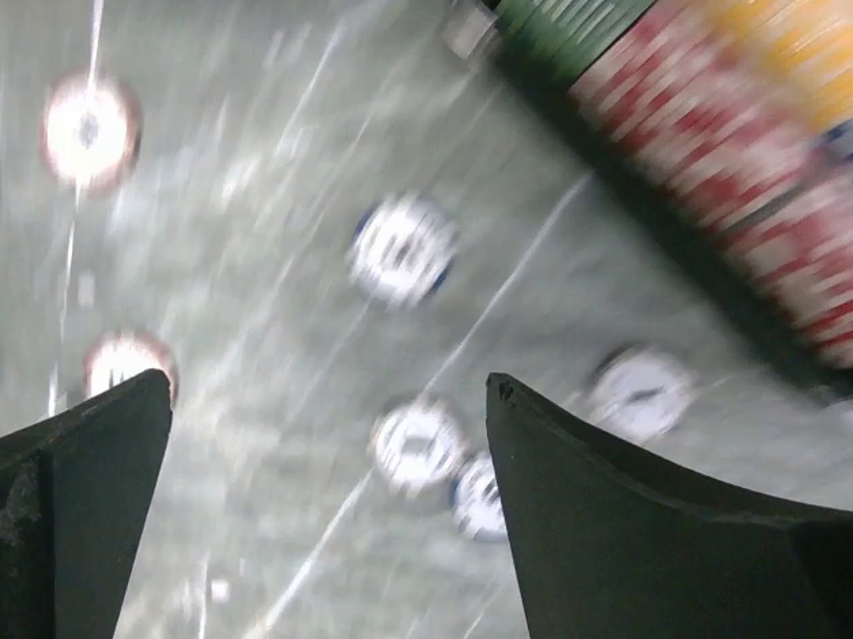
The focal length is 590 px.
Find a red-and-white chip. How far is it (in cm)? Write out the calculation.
Position in the image: (131, 352)
Edges: (86, 363), (175, 369)
Apparent size = sqrt((175 - 86)**2 + (369 - 363)**2) = 89 px
Actual size ~ 3.9 cm
Distance = focal length * actual size / apparent size = 590 * 3.9 / 89 = 25.9 cm
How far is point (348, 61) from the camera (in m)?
0.224
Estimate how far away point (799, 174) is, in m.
0.176
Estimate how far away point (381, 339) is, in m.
0.239
